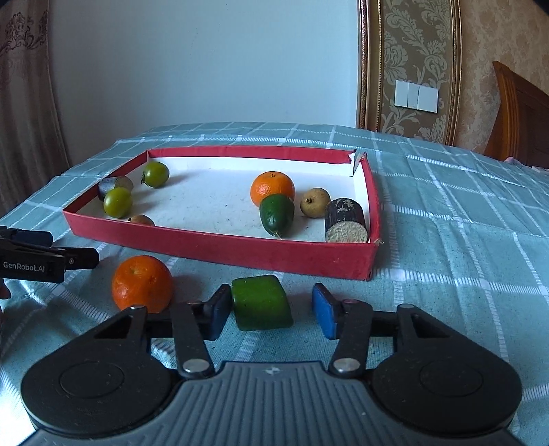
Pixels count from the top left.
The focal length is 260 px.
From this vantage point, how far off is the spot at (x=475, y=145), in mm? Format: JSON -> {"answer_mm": 797}
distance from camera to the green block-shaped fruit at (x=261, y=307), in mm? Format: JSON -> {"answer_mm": 122}
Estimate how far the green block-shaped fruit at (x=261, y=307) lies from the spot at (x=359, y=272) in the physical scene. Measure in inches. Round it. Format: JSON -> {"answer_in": 3}
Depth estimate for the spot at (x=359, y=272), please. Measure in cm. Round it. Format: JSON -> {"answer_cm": 17}
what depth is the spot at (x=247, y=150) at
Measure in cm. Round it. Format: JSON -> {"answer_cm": 34}
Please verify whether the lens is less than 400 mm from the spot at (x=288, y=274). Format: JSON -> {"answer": true}
